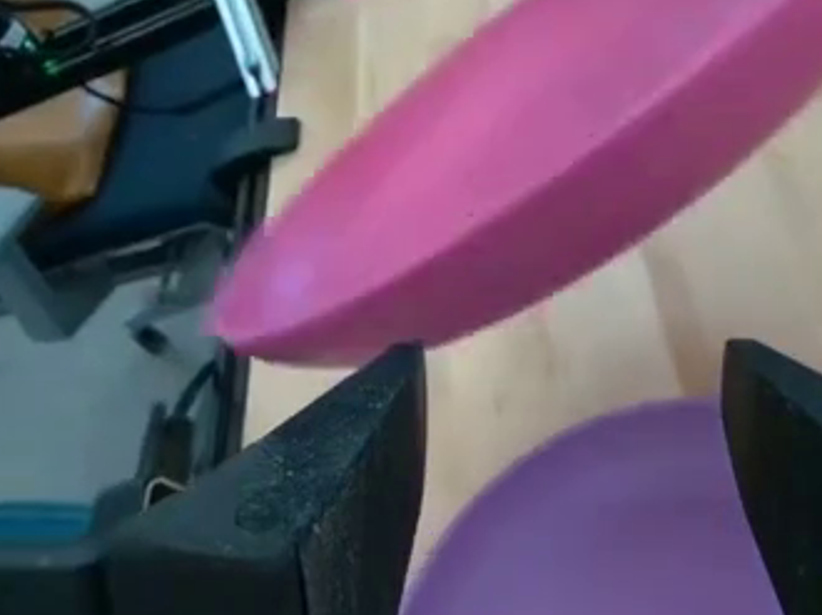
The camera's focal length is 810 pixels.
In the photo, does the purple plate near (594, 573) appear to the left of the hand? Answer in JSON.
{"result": false}
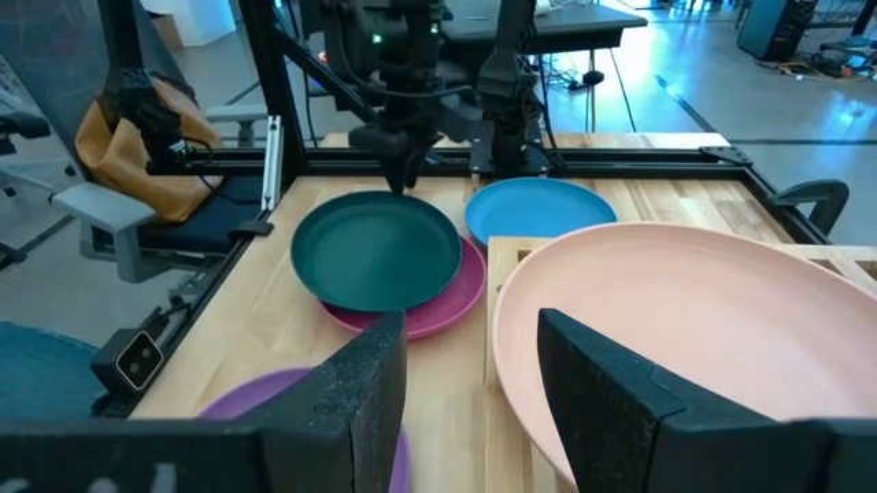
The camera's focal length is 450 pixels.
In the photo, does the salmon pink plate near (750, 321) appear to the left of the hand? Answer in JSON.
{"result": false}
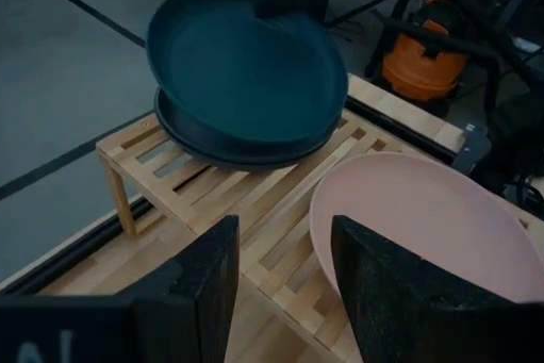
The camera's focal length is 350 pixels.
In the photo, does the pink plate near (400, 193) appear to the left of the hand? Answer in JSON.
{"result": false}
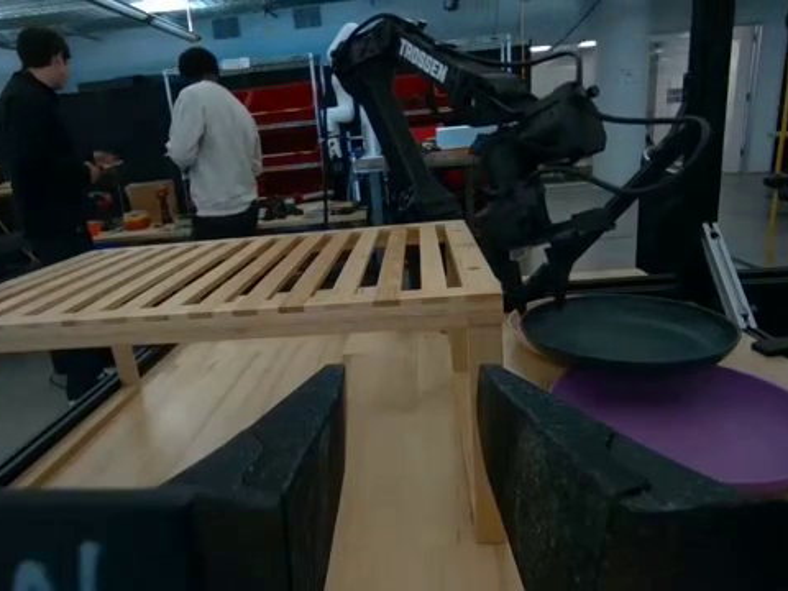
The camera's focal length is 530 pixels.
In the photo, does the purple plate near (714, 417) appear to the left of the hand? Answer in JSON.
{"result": false}
